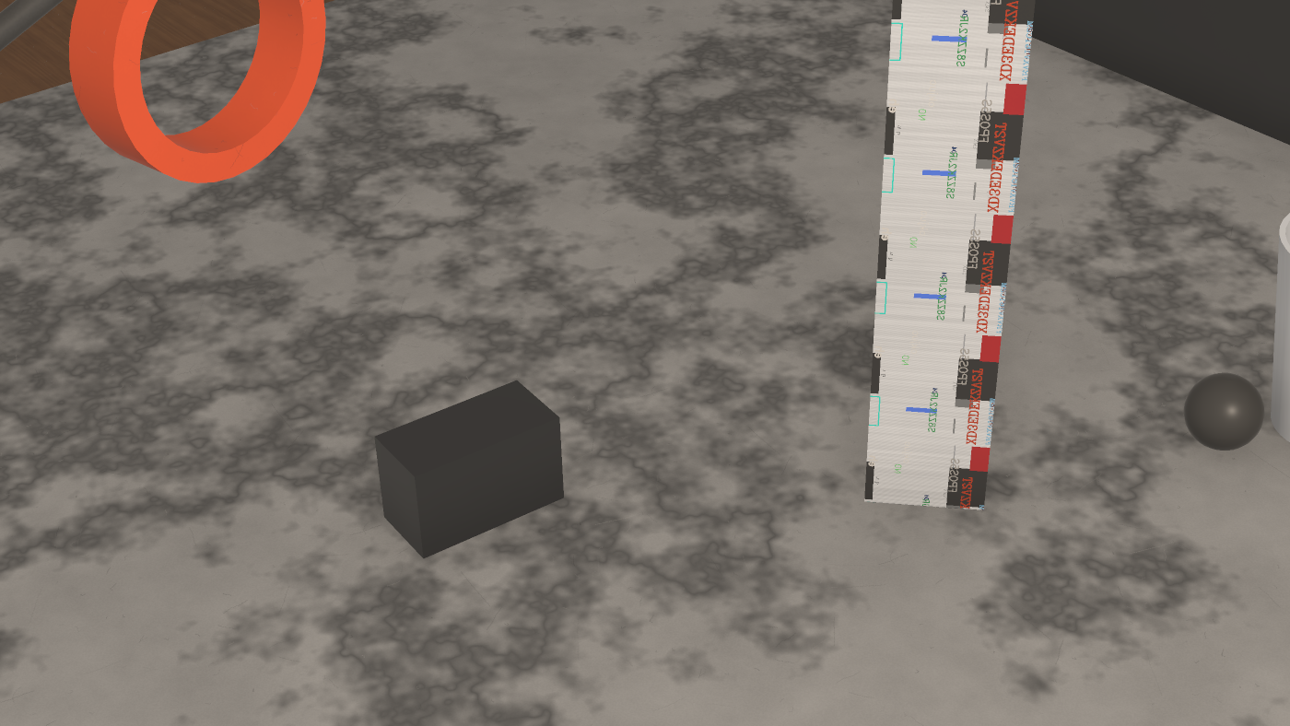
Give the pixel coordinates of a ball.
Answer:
[1224,411]

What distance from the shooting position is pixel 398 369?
1.06m

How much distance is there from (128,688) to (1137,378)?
1.801 ft

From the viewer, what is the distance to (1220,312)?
109.5 cm

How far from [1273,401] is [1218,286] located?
137mm

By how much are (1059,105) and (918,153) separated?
505 millimetres

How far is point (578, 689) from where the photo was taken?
0.85 meters

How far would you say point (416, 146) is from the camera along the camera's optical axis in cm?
128.3

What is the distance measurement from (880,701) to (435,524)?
23.0 cm

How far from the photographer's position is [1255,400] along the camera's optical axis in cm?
96.7

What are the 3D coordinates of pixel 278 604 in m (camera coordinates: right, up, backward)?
(-0.172, -0.114, -0.903)

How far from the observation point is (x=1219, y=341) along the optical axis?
3.515ft

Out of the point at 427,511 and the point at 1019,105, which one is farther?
the point at 427,511

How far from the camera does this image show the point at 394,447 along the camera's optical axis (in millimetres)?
920

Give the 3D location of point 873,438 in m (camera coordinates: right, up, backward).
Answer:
(0.111, -0.037, -0.935)

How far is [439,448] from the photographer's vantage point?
919mm

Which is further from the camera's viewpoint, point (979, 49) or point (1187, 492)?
point (1187, 492)

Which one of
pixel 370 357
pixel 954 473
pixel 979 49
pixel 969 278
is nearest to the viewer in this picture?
pixel 979 49
